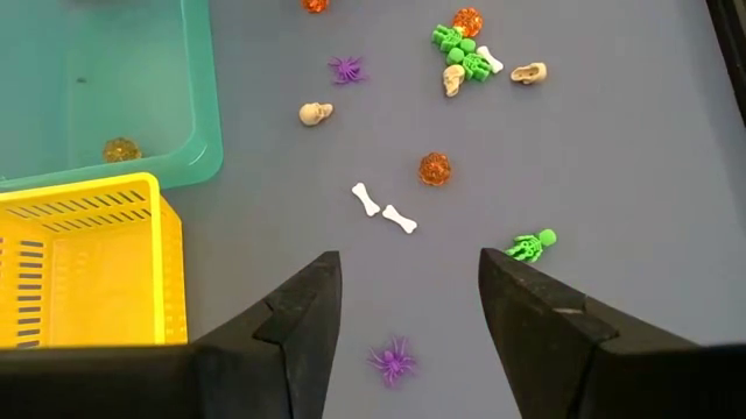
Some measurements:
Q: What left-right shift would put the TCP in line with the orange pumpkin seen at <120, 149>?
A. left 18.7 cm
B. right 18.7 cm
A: A. left 18.7 cm
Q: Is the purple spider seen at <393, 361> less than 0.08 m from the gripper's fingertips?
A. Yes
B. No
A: B. No
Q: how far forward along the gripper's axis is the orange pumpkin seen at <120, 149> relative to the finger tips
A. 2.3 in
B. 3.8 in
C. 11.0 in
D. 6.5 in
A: D. 6.5 in
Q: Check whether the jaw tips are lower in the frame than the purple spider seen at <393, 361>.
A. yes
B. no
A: B. no
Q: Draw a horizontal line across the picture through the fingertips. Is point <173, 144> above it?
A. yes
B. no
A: A. yes
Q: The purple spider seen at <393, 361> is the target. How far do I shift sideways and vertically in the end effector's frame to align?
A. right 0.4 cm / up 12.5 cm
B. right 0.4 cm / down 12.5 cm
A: B. right 0.4 cm / down 12.5 cm
